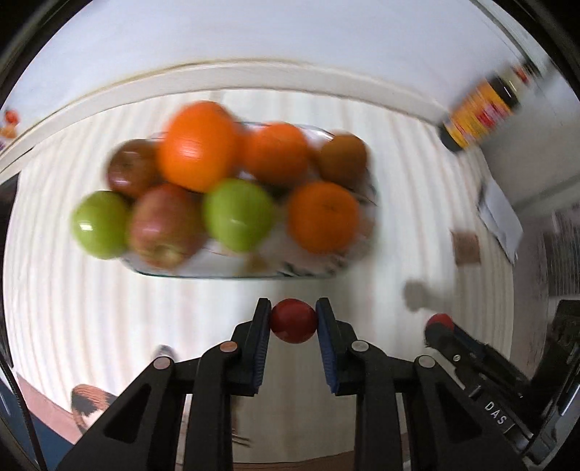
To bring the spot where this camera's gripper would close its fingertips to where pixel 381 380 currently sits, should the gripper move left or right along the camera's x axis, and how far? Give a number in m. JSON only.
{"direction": "right", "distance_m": 0.029}

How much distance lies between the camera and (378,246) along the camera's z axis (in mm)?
235

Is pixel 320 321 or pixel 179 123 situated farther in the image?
pixel 179 123

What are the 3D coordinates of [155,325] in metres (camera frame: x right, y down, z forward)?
(-0.135, 0.080, 0.182)

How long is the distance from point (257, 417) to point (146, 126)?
0.374 metres

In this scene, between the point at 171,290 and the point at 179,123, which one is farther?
the point at 171,290

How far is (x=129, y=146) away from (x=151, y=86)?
0.161m

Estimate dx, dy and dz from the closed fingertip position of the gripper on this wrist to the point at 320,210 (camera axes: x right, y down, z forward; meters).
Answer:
(0.024, -0.063, 0.043)

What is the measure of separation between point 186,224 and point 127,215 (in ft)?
0.175

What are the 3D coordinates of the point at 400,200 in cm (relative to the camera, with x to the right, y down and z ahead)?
(13.6, -5.8, 25.2)

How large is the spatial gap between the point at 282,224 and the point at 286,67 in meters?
0.212

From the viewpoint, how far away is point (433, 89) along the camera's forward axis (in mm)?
236

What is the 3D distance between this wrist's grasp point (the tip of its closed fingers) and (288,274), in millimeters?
60

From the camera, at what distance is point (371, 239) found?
0.769ft

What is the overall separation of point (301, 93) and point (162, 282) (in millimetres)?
298

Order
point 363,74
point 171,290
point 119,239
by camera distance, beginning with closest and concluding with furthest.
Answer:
point 119,239 → point 171,290 → point 363,74

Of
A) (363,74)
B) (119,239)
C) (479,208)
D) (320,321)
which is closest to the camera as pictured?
(320,321)

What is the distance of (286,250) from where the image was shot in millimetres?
204

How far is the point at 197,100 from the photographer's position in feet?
0.774

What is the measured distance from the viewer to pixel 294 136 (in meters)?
0.178

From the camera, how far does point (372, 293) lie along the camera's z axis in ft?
0.733

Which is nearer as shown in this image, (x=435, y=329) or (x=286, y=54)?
(x=435, y=329)

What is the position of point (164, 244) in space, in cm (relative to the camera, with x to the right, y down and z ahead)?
(-9.0, -0.1, 14.0)

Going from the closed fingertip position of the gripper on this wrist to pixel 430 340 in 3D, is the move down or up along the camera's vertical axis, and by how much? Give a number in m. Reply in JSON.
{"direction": "down", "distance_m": 0.047}

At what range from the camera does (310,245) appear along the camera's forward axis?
186 millimetres

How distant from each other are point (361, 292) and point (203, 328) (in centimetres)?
16.2

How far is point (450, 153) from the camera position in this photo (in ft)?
0.970
